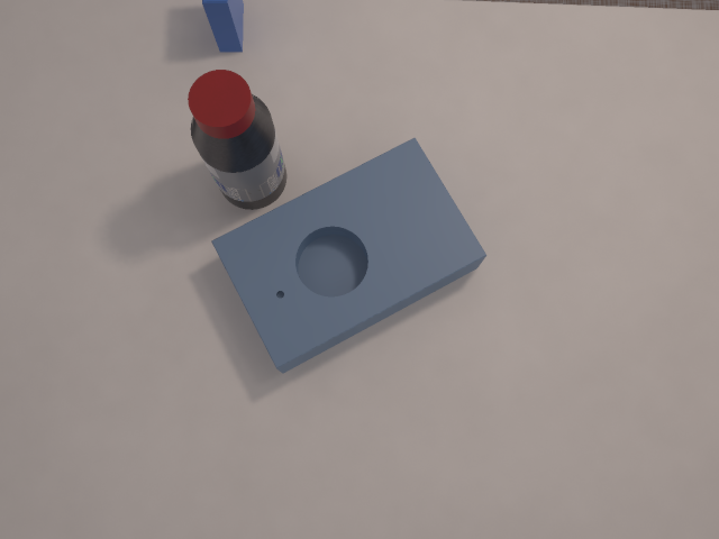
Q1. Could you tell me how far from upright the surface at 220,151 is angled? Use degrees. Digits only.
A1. 22

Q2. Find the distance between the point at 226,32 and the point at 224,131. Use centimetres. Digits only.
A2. 13

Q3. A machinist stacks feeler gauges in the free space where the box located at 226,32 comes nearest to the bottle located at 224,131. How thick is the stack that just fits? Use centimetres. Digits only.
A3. 7

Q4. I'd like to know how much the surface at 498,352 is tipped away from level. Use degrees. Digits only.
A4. 0

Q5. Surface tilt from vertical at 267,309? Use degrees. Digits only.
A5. 90

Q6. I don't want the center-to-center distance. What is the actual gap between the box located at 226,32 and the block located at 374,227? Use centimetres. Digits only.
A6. 12

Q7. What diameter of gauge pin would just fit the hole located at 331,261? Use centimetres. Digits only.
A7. 4

